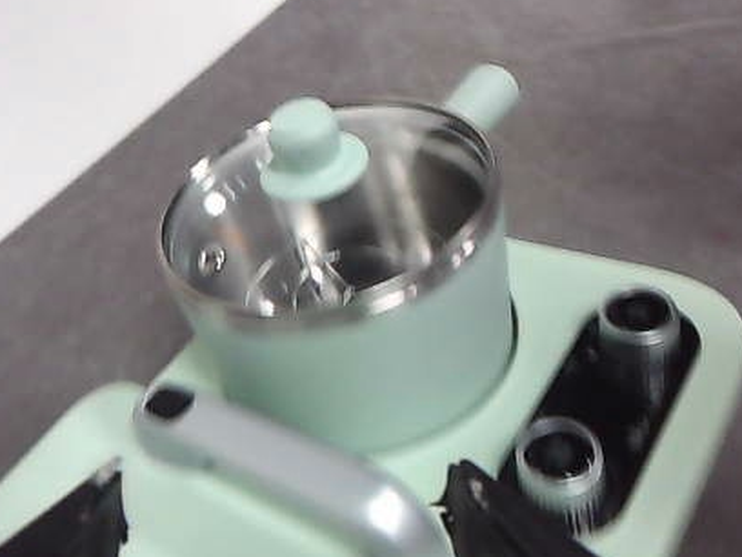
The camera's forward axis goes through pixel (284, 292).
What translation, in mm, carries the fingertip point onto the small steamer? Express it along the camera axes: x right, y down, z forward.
[34, -11, 205]
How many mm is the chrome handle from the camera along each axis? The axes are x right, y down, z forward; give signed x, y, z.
[6, 68, 292]
